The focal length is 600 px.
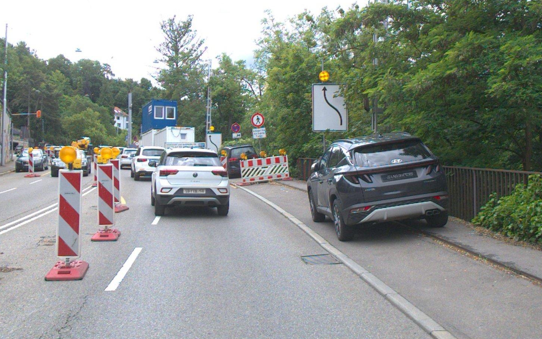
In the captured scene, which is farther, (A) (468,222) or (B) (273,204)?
(B) (273,204)

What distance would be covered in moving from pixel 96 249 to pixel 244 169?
22.7m

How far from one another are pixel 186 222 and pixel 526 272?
24.9 ft

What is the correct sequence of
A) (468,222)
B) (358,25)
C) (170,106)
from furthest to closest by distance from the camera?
1. (170,106)
2. (358,25)
3. (468,222)

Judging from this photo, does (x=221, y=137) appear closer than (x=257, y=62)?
No

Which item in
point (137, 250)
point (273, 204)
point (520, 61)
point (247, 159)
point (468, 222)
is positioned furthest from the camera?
point (247, 159)

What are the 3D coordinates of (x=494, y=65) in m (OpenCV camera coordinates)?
(3.81, -1.70, 10.38)

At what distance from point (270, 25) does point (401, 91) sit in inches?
956

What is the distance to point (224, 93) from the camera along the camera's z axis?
5148cm

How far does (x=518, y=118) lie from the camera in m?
11.0

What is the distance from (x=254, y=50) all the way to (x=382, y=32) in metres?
21.2

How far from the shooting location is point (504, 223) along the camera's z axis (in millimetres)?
9688

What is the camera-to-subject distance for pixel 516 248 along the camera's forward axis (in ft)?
26.8

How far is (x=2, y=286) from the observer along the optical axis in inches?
266

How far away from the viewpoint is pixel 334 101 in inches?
833

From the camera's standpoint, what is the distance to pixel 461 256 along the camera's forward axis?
8278mm

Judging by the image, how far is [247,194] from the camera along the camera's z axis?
72.8 feet

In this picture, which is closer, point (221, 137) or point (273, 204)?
point (273, 204)

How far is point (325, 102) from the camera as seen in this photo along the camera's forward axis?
830 inches

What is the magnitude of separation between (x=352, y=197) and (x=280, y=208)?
21.3 ft

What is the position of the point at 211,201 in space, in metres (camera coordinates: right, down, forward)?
(-1.33, 0.67, 13.32)

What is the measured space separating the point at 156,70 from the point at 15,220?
1876 inches

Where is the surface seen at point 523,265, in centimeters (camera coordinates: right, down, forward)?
(292, 106, 714)
